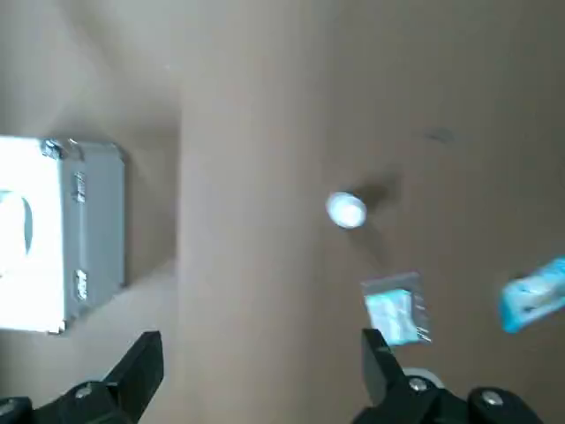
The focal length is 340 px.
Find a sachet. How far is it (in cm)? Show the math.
Pixel: (398, 314)
Endpoints: (389, 277), (403, 344)
Span in pixels = sqrt((403 - 389)^2 + (344 - 277)^2) = 68 px
Actual span ≈ 11.8 cm
Depth = focal length * actual span / span in pixels = 340 * 11.8 / 68 = 59.0 cm
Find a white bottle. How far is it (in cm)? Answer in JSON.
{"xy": [346, 210], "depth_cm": 45.6}
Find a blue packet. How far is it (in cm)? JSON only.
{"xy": [534, 295], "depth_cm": 53.7}
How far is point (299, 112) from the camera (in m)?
0.528
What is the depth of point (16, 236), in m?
0.418
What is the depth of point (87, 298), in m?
0.479
